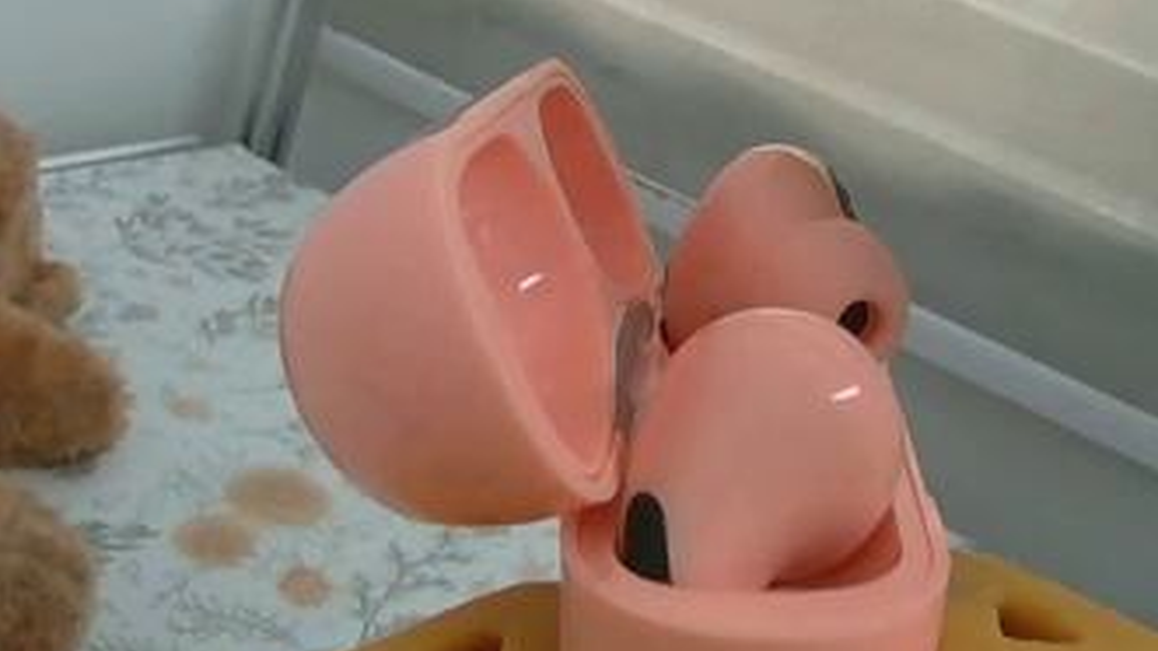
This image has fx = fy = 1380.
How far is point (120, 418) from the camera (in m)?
0.527
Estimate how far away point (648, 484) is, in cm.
7.2
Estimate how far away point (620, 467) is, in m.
0.075
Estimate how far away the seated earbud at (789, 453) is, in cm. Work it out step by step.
True span ≈ 1.5 cm
Edges: (632, 438), (900, 465)
Span in pixels = sqrt((900 - 632)^2 + (465 - 438)^2) = 269 px
Distance from the camera = focal length * true span / span in pixels = 1380 * 1.5 / 269 = 7.7 cm
